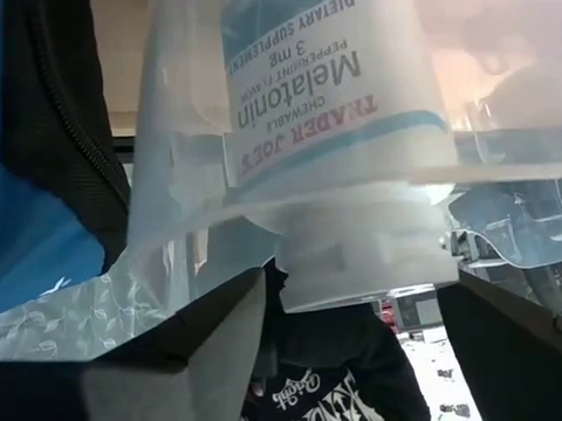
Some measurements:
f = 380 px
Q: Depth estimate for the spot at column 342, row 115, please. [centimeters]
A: 7.8 cm
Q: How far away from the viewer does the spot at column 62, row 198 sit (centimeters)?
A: 9.5 cm
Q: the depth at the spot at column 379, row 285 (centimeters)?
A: 8.2 cm
